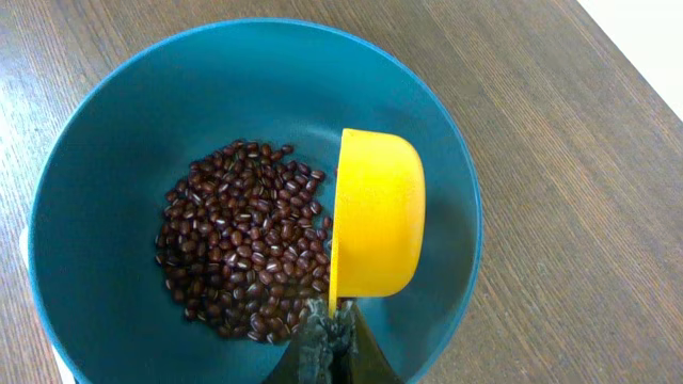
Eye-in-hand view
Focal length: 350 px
Which is the closer of the two, the surface at column 274, row 259 or the surface at column 534, row 187? The surface at column 274, row 259
How far apart, point to point, are the surface at column 278, row 269 and the surface at column 383, row 225? [centimeters] Round it. Around 9 centimeters
Let me know the depth of the surface at column 383, row 225. [centimeters] Round it. Around 10 centimeters
When you look at this photo, can you tell me which of the two, the surface at column 278, row 269 or the surface at column 511, row 75, is positioned farther away from the camera that took it? The surface at column 511, row 75
